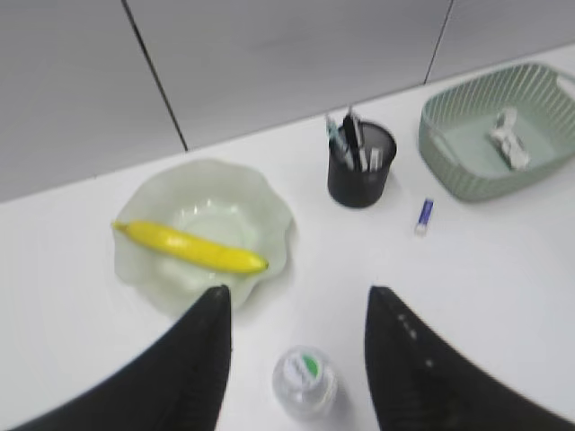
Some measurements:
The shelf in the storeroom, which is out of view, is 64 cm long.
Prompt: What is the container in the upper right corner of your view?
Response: It is a grey-green basket.

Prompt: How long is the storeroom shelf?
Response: 64 cm

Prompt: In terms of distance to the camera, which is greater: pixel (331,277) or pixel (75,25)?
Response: Pixel (331,277) sits farther back.

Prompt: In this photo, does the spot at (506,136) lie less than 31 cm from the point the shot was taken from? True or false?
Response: false

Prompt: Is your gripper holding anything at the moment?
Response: No, my gripper's fingers are open and I'm not holding anything.

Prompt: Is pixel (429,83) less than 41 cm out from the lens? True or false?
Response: false

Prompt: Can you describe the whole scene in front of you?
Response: I'm looking down at a white table with a grey panel along its far side. On it are a pale bowl with a long yellow object inside, a black cup of pens, a grey-green basket with something white in it, a small blue item and a clear bottle-like object. The dark fingers of my gripper show at the bottom of the view.

